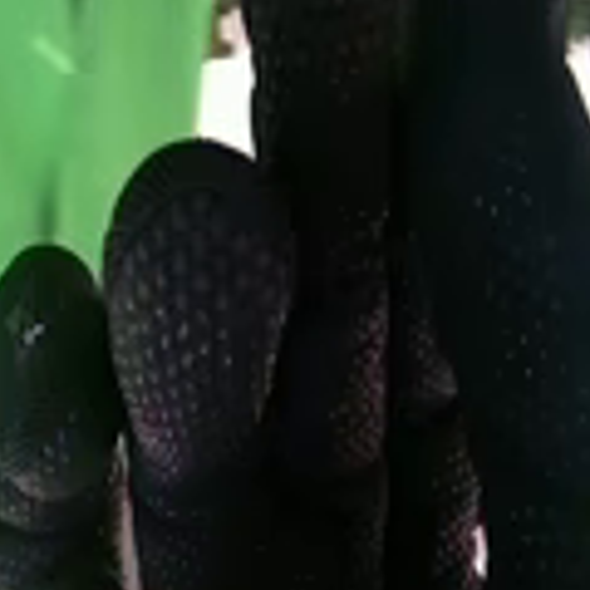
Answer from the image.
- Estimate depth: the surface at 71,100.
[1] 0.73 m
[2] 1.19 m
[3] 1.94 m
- [2] 1.19 m
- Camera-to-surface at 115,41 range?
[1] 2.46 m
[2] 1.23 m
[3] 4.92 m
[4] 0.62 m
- [2] 1.23 m
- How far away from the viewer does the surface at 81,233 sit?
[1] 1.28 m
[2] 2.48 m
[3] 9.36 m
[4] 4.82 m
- [1] 1.28 m
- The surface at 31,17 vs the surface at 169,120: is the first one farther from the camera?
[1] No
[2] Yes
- [1] No
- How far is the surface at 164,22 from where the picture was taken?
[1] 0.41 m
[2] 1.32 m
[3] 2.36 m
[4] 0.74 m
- [2] 1.32 m
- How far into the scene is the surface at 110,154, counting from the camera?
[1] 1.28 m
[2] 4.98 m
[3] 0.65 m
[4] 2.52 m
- [1] 1.28 m
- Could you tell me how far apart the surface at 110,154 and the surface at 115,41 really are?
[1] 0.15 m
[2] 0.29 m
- [1] 0.15 m
